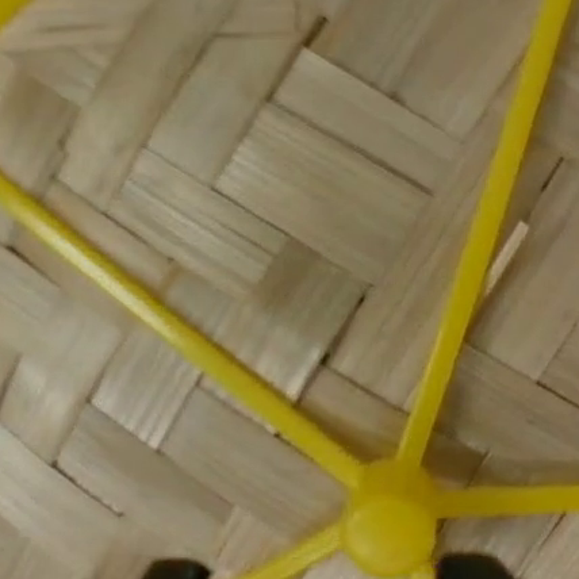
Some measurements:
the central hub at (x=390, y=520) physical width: 0.6 inches.
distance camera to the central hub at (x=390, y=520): 7.5 inches.
